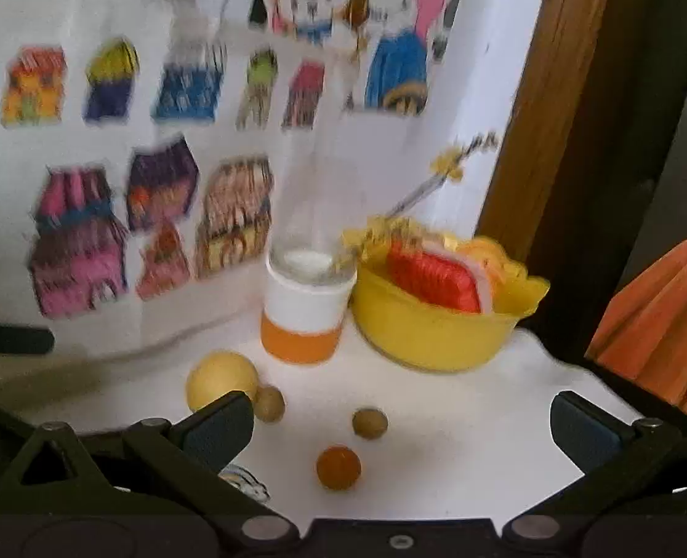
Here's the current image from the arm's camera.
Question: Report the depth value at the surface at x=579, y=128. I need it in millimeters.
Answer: approximately 495 mm

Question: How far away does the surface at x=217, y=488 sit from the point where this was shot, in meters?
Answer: approximately 0.07 m

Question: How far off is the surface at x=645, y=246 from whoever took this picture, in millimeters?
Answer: approximately 613 mm

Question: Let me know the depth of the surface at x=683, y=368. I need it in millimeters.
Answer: approximately 599 mm

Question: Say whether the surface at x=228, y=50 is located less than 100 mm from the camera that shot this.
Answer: no

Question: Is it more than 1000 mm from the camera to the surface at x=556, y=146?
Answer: no

